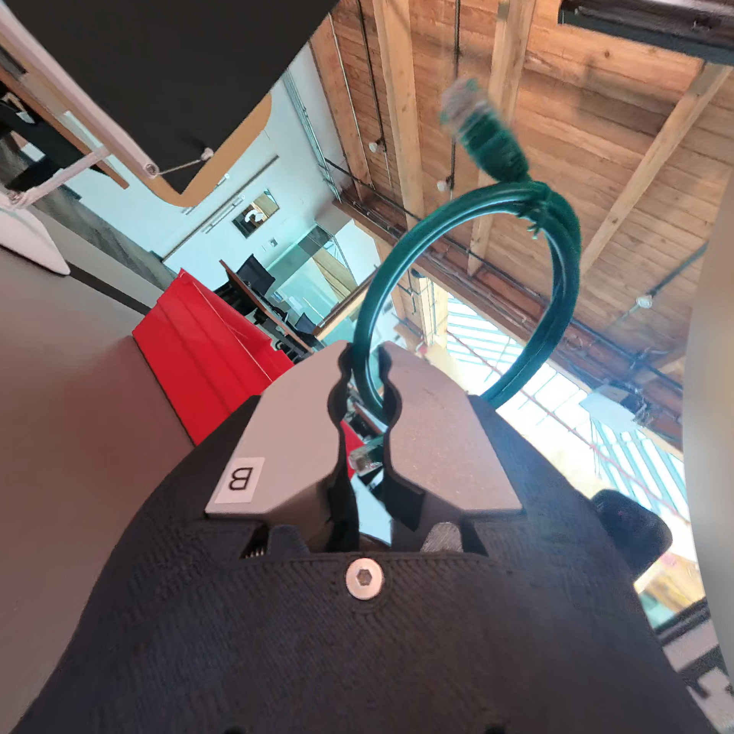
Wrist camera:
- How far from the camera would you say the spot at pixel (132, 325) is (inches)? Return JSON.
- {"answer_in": 16.0}
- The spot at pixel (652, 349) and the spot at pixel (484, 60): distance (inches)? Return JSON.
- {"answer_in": 131.3}
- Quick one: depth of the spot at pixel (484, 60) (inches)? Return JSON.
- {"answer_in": 100.7}
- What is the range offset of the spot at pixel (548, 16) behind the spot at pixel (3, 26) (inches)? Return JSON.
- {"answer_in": 70.8}
